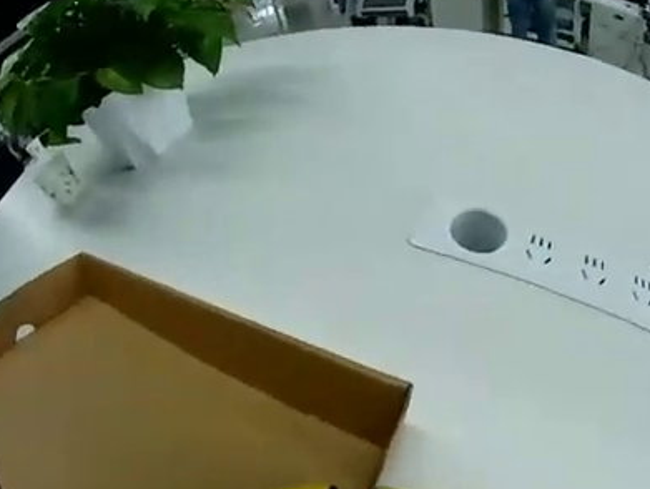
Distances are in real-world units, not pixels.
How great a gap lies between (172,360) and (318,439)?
10.6cm

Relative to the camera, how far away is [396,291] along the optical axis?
0.708ft

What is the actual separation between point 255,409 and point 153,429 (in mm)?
60

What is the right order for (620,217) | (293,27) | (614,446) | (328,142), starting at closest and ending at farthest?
(614,446)
(620,217)
(328,142)
(293,27)

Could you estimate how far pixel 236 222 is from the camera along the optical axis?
30.4 cm

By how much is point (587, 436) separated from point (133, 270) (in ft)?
1.238

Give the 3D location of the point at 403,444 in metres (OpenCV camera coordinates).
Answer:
(0.039, 0.100, 0.153)

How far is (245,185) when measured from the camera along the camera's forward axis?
340 mm

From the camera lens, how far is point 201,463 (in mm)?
138

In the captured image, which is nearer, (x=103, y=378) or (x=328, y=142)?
(x=103, y=378)

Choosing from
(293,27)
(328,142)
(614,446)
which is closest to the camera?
(614,446)

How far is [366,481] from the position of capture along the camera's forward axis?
0.124 meters

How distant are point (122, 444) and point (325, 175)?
26.4 cm

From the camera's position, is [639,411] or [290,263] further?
[290,263]

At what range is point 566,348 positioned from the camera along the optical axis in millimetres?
162

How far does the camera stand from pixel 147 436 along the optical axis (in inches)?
5.92

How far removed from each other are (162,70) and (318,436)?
416 mm

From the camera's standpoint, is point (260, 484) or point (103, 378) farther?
point (103, 378)

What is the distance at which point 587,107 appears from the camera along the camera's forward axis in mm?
339

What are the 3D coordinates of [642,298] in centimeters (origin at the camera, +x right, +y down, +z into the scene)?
(21.6, 2.2, 16.6)

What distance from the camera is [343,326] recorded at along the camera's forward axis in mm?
208

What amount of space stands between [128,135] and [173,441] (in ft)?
1.376

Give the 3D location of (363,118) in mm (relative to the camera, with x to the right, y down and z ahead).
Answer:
(40, -144, 379)
